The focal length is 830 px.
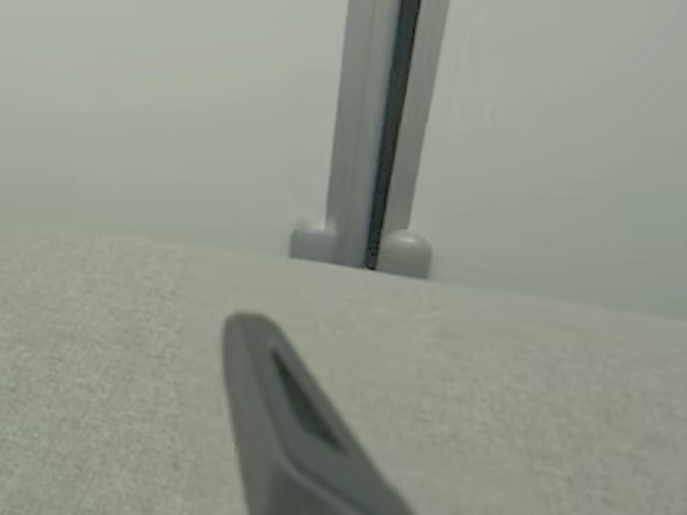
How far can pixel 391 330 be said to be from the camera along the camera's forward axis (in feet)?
1.195

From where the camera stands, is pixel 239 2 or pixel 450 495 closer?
pixel 450 495

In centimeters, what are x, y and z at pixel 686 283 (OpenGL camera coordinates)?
(23.3, -1.9, -68.2)

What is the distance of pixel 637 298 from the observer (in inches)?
27.25

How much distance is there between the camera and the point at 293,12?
2.045ft

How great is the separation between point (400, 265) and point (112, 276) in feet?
1.170

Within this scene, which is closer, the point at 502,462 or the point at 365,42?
the point at 502,462

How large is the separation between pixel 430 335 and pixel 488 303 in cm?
5.5

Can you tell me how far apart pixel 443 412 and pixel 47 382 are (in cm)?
14.3

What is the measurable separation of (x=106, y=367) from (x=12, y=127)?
0.474 meters

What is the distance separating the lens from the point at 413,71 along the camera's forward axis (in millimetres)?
636

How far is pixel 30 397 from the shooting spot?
283 millimetres

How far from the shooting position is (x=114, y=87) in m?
0.668

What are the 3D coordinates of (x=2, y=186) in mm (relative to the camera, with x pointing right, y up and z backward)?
(-316, 71, -733)

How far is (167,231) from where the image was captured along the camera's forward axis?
72.7 cm

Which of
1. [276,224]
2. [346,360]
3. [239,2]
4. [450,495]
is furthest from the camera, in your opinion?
[276,224]

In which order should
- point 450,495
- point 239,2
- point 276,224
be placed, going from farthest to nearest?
point 276,224 > point 239,2 > point 450,495

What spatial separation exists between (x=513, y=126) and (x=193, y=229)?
0.262m

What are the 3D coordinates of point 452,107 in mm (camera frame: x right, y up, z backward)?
(72, 107, -644)

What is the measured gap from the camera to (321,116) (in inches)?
25.95

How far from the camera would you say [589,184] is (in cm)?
65.6

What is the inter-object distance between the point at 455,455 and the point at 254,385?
20.9 centimetres

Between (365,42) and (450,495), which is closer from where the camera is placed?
(450,495)
